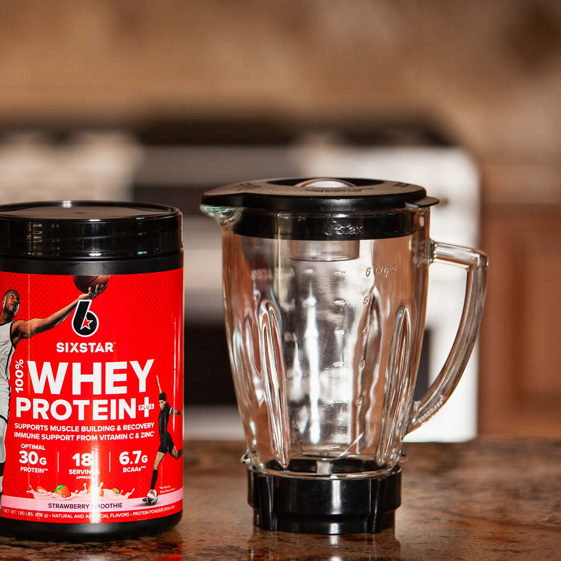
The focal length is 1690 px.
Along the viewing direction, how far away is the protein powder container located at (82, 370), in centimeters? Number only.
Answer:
113.9
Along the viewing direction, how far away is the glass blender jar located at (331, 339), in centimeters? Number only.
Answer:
119.0
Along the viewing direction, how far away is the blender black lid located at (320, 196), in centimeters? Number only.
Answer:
115.0
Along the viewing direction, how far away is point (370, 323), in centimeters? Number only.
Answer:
119.4
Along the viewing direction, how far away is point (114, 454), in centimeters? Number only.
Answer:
114.4
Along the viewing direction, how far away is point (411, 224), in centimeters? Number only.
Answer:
117.6
